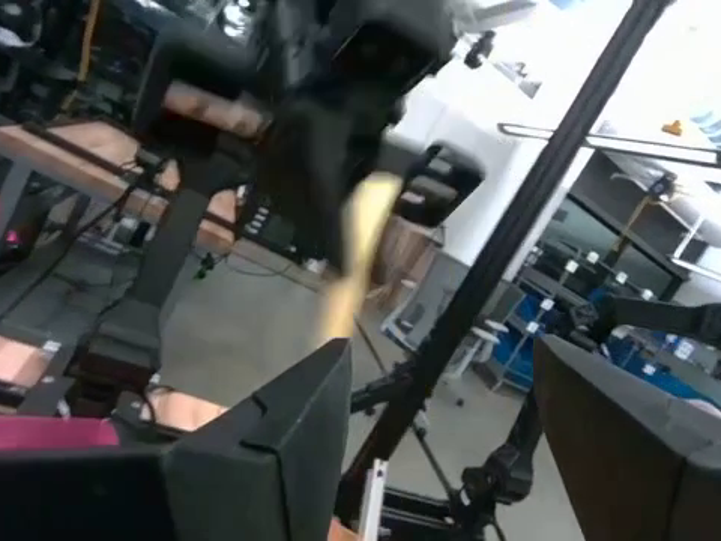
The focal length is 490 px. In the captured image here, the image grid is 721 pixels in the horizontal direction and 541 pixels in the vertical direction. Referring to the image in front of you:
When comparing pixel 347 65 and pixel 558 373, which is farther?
pixel 347 65

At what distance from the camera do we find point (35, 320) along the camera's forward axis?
2.001 meters

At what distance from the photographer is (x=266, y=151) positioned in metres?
0.242

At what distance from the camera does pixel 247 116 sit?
240mm

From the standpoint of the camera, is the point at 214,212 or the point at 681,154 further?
the point at 681,154

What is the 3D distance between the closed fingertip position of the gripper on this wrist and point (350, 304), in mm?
112

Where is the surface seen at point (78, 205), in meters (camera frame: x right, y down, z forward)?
(-1.578, -0.367, 2.883)

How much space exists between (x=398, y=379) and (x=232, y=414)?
2.001 feet

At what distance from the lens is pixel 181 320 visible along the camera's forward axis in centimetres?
302.5

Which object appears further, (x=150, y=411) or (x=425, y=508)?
(x=425, y=508)

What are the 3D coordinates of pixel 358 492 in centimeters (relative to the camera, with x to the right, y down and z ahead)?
(-0.2, 31.7, 69.4)

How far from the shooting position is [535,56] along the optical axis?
4275 millimetres

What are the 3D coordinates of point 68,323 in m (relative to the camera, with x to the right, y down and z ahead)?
(-1.192, 0.220, 2.096)

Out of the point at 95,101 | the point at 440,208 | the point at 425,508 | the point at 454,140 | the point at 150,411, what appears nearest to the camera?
the point at 440,208

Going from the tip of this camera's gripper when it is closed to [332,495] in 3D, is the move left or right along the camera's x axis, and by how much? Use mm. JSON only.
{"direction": "left", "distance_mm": 25}

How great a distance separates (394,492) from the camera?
2.504ft

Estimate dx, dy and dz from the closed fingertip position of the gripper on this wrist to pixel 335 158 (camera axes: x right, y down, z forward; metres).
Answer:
(-0.032, -0.074, 0.131)

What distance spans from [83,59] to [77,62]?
1.84 inches

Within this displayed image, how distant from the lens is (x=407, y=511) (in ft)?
2.522

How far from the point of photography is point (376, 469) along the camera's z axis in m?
0.686

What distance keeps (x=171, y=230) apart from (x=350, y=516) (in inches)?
17.72

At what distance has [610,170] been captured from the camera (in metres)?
4.893

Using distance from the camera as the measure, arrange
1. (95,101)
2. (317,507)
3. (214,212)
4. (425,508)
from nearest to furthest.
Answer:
1. (317,507)
2. (425,508)
3. (214,212)
4. (95,101)

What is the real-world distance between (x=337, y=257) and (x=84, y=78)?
4288 mm

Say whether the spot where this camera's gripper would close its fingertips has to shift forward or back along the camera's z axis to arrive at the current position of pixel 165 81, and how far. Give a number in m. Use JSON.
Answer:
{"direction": "forward", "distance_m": 0.110}

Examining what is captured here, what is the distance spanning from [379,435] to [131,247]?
261.1cm
